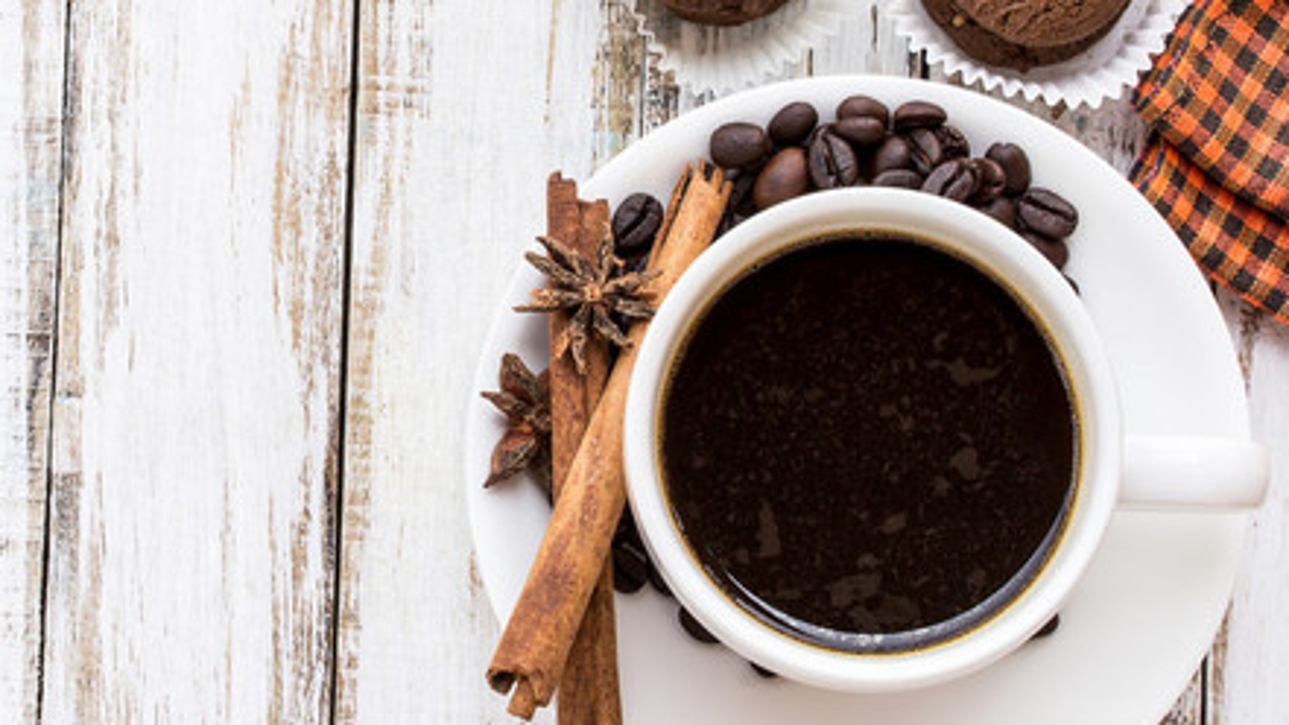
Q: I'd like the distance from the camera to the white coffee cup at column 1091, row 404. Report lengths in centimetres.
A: 48.3cm
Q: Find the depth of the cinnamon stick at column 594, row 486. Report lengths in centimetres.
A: 51.2cm
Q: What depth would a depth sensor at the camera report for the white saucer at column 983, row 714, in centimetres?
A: 52.4cm
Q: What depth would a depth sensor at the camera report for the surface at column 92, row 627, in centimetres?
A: 57.4cm
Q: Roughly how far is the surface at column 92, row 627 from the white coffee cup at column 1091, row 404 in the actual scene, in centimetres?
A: 20.7cm
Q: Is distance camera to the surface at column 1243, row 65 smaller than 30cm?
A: no
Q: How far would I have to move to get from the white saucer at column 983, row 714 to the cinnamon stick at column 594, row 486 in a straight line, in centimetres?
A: 8.5cm
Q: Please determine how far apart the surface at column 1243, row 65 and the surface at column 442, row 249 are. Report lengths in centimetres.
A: 16.1cm
